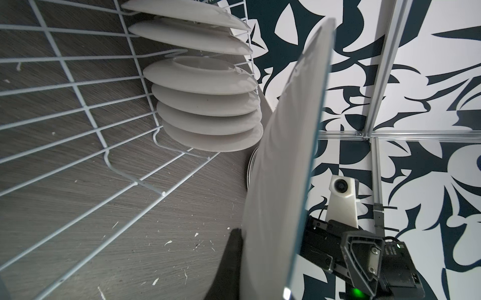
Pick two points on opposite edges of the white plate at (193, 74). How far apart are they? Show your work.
Actual size ~ 16.7 cm
Opposite edges: (143, 69), (256, 80)
Apparent size = sqrt((256 - 143)**2 + (80 - 69)**2) = 114 px
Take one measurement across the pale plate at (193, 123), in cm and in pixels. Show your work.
Actual size ~ 14.7 cm
Opposite edges: (160, 116), (258, 122)
Apparent size = sqrt((258 - 160)**2 + (122 - 116)**2) = 98 px
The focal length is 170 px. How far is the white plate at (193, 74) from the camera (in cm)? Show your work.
Depth = focal length * actual size / apparent size = 170 * 16.7 / 114 = 24.9 cm
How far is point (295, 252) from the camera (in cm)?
5.8
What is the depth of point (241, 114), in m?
0.25
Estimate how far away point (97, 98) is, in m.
0.22
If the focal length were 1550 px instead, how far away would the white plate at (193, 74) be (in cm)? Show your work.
Depth = focal length * actual size / apparent size = 1550 * 16.7 / 114 = 227.1 cm
